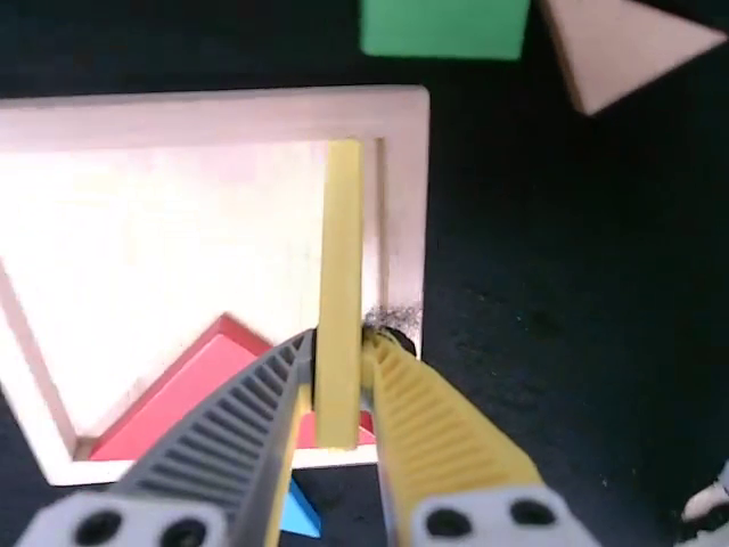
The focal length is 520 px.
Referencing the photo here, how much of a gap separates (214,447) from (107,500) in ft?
0.064

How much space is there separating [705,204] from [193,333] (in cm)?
14.7

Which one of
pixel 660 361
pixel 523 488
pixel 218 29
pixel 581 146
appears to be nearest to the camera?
pixel 523 488

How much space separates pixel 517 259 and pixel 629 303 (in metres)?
0.042

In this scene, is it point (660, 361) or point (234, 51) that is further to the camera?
point (660, 361)

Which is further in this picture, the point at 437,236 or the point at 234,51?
the point at 437,236

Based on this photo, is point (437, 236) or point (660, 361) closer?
point (437, 236)

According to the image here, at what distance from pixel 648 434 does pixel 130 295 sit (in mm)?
182

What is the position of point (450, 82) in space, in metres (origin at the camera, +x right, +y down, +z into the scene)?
(0.023, -0.043, 0.120)

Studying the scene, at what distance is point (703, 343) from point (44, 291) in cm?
19.8

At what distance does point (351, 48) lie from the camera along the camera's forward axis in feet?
0.375

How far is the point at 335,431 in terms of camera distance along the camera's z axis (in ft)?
0.370

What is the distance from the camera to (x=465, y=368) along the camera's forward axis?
0.164 m

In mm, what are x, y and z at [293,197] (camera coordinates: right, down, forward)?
(-15, -17, 129)

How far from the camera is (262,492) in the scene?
0.277 feet

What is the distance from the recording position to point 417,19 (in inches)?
4.33

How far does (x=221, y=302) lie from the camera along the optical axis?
0.143 meters

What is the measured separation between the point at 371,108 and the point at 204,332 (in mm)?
77

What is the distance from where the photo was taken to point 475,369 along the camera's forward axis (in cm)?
16.5

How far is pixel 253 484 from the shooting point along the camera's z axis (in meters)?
0.081

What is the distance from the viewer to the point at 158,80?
11.3 cm

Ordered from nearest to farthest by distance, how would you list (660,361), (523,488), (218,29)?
(523,488), (218,29), (660,361)

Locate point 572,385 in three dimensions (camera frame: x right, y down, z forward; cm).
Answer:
(7.3, 3.9, 17.3)
